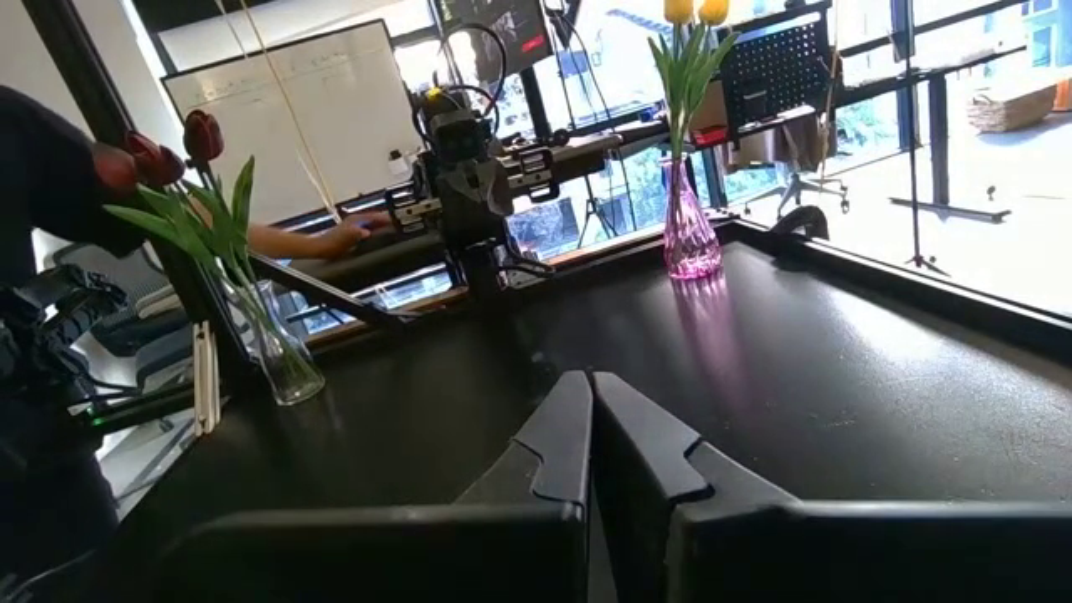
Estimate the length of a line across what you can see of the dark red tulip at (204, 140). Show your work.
Real size: about 5.1 cm
Endpoints: (204, 113), (204, 168)
Apparent size = 168 - 113 = 55 px
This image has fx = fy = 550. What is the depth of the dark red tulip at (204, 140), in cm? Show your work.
Depth = focal length * real size / apparent size = 550 * 5.1 / 55 = 51.0 cm
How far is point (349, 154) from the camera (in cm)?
299.6
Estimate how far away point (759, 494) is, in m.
0.06
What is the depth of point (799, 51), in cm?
218.7
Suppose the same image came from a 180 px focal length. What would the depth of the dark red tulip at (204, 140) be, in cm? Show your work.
Depth = focal length * real size / apparent size = 180 * 5.1 / 55 = 16.7 cm
